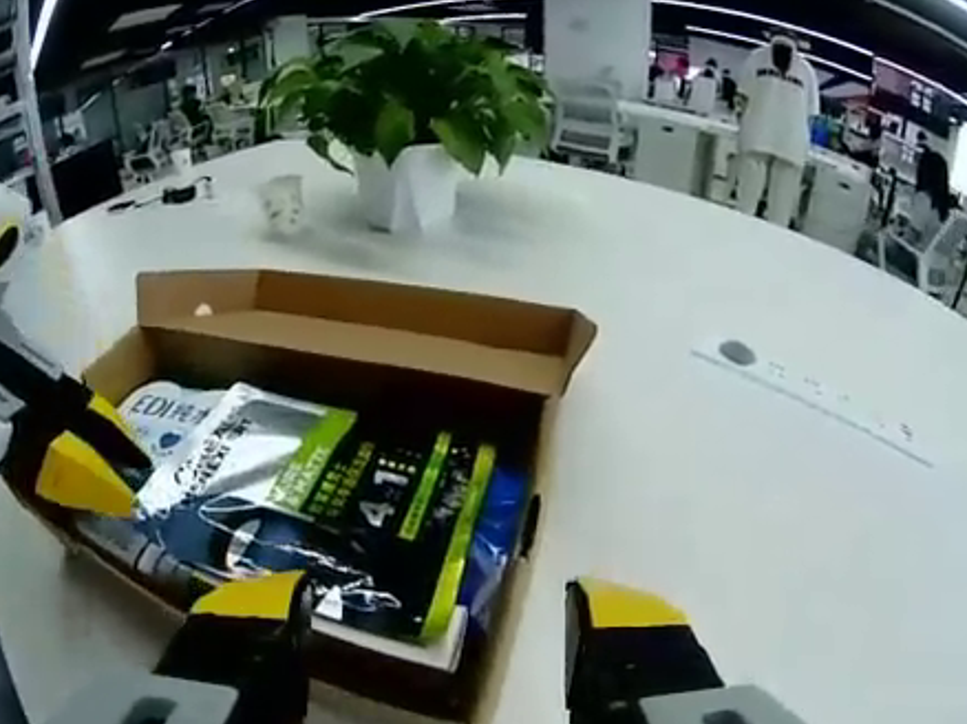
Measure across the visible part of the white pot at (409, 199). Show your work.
Actual size ≈ 13.7 cm
Opposite edges: (361, 198), (457, 182)
Size in the image = √((457 − 361)² + (198 − 182)²) = 97 px
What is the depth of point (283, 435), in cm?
23.4
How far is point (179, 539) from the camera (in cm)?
17.3
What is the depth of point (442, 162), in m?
0.584
